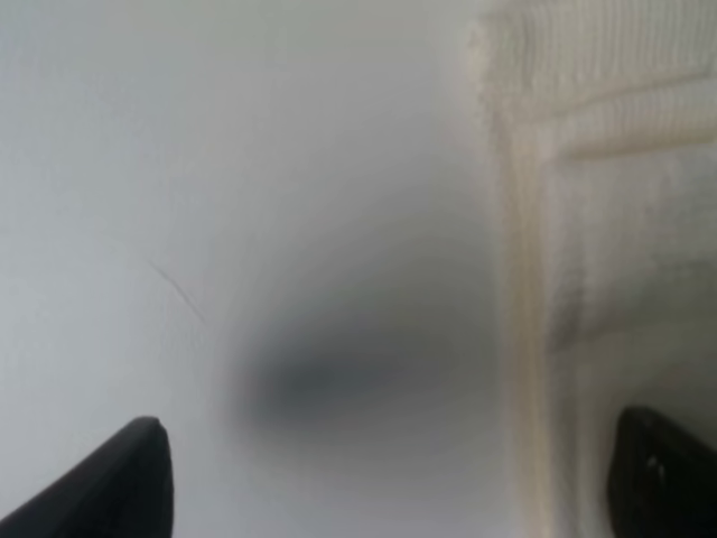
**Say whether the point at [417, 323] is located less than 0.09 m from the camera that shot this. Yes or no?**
No.

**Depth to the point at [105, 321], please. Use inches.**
5.3 in.

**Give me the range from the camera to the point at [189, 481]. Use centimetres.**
14.0 cm.

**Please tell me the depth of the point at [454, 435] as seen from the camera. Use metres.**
0.136 m.

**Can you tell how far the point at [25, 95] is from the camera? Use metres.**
0.126 m.

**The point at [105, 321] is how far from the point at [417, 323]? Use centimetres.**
6.1 cm.

